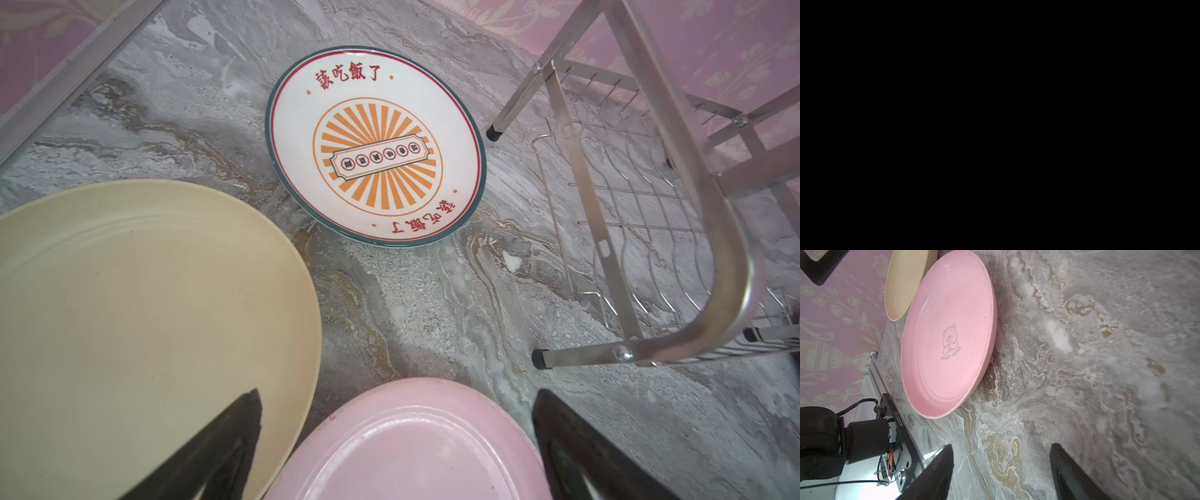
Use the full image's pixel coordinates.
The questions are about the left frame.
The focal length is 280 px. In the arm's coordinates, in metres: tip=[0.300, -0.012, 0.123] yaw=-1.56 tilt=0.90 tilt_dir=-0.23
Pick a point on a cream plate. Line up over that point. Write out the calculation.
Cream plate: at (129, 311)
Spot straight below the gripper: (349, 386)
Gap right in the picture ≈ -0.135 m
Gap up in the picture ≈ 0.039 m
Picture right, in the arm's axes = (cos(yaw), sin(yaw)) = (cos(-1.56), sin(-1.56)) = (0.011, -1.000)
Picture up, in the arm's axes = (-sin(yaw), cos(yaw)) = (1.000, 0.011)
Move = gap right · picture right + gap up · picture up = -0.135 · (0.011, -1.000) + 0.039 · (1.000, 0.011) = (0.038, 0.135) m
Goal = tip + move = (0.300, -0.012) + (0.038, 0.135) = (0.338, 0.123) m
Distance to move = √(0.038² + 0.135²) = 0.140 m
Lined up already (within 0.02 m)? 0.140 ≥ 0.02, so no
